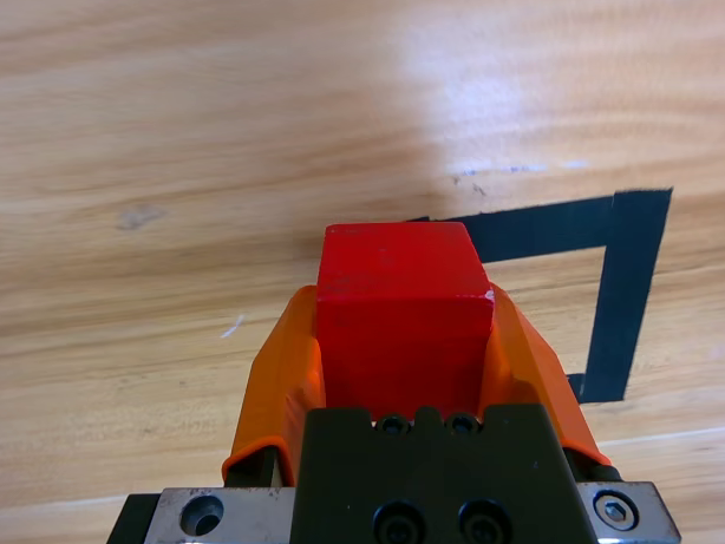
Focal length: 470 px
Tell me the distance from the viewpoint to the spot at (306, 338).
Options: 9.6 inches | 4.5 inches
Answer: 4.5 inches
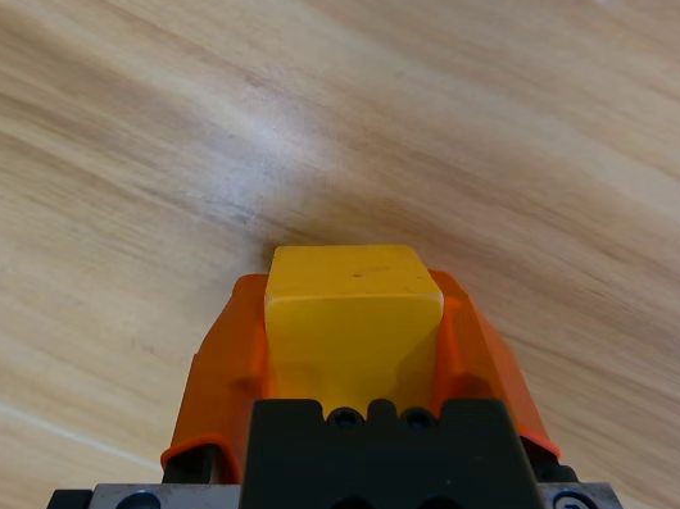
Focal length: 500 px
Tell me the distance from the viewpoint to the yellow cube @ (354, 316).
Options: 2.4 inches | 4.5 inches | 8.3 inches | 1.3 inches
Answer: 4.5 inches
